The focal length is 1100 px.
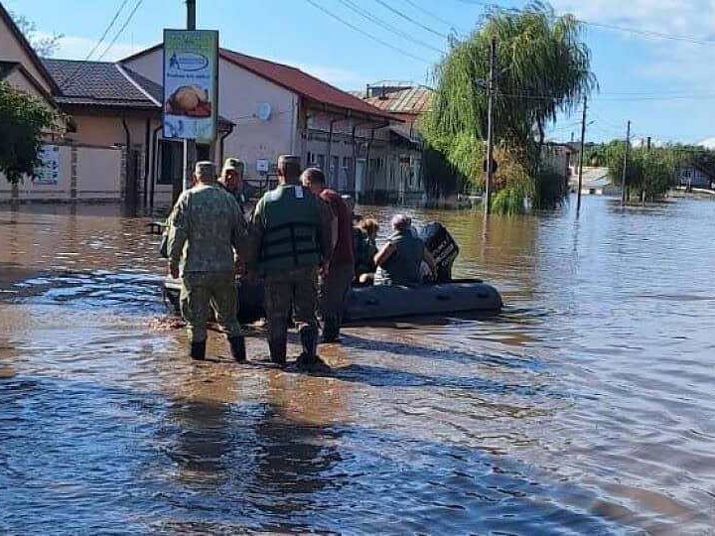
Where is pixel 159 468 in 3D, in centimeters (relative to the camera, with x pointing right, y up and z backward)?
(-113, -114, -625)

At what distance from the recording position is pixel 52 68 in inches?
1742

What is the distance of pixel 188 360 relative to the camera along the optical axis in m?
9.49

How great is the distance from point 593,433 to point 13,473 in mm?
3922

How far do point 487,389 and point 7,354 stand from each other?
13.6ft

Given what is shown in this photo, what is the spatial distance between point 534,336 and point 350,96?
5300 cm

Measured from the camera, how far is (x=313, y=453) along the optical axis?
680 centimetres

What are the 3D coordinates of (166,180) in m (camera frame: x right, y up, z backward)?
(-7.45, 3.42, -42.82)

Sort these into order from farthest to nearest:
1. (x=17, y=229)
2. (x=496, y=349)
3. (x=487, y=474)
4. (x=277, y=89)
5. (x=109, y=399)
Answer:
1. (x=277, y=89)
2. (x=17, y=229)
3. (x=496, y=349)
4. (x=109, y=399)
5. (x=487, y=474)

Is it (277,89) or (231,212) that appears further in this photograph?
(277,89)

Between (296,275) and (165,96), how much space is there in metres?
7.99

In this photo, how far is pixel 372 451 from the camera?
6.93 m

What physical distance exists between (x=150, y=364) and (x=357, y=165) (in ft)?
169

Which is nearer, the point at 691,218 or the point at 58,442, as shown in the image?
the point at 58,442

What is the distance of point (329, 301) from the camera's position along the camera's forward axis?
10.7m

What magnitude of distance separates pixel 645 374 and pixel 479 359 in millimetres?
1538

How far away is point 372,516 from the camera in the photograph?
5.69 m

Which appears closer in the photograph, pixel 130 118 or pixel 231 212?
pixel 231 212

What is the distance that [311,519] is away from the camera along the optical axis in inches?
219

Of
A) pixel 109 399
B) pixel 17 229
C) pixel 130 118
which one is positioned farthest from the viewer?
pixel 130 118

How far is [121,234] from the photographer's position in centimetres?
2384

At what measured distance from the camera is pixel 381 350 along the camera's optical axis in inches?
420

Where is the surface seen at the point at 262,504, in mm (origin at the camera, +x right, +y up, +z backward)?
(-494, -1234, -5733)
